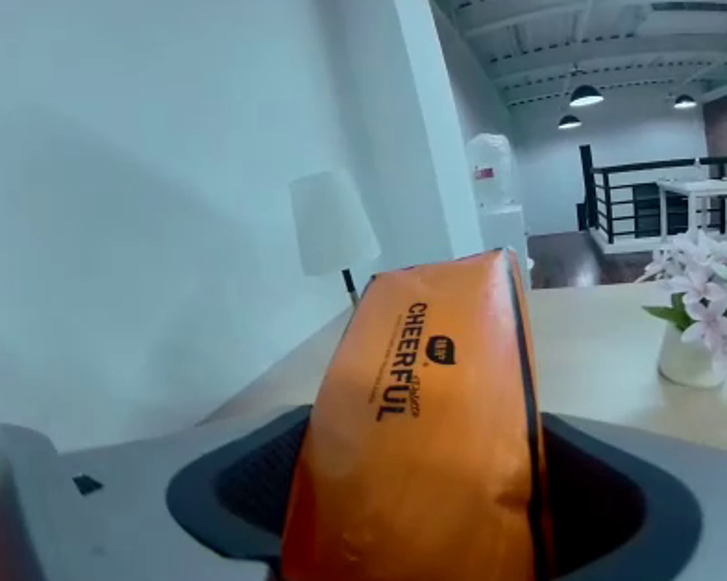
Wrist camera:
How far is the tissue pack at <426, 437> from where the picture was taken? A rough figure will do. Estimated at 79 millimetres.
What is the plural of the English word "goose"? Geese
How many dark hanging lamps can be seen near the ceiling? Three lamps
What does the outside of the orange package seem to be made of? It seems to be made of thin, shiny plastic film.
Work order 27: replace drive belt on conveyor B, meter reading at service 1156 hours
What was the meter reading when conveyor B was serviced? The meter reading at service was 1156 hours.
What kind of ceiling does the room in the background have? It has a high white ceiling with exposed beams and hanging lamps.
